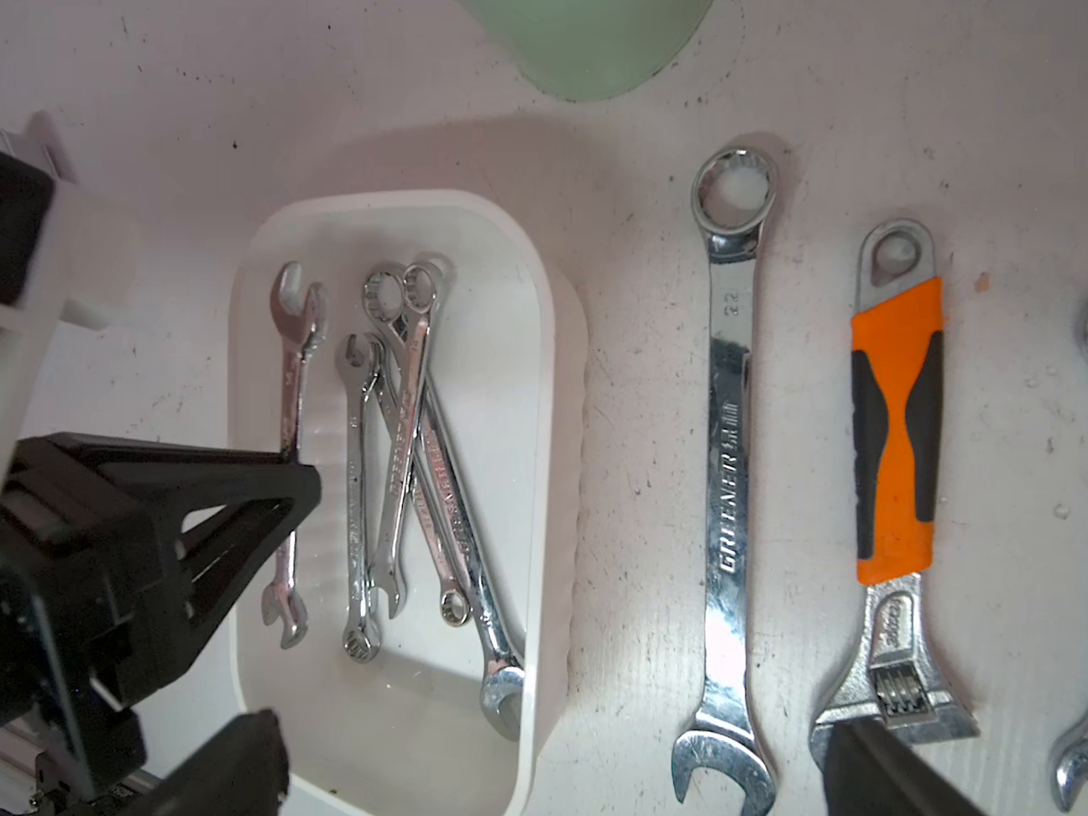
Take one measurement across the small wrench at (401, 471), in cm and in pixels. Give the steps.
Actual span ~ 17.3 cm
Edges: (387, 603), (424, 261)
Span in the image = sqrt((424 - 387)**2 + (603 - 261)**2) = 344 px
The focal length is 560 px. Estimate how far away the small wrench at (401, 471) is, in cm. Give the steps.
Distance from the camera = focal length * actual span / span in the image = 560 * 17.3 / 344 = 28.2 cm
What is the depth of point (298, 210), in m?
0.245
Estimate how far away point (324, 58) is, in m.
0.311
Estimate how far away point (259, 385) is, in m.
0.275
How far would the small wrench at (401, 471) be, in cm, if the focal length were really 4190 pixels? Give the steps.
Distance from the camera = focal length * actual span / span in the image = 4190 * 17.3 / 344 = 210.7 cm
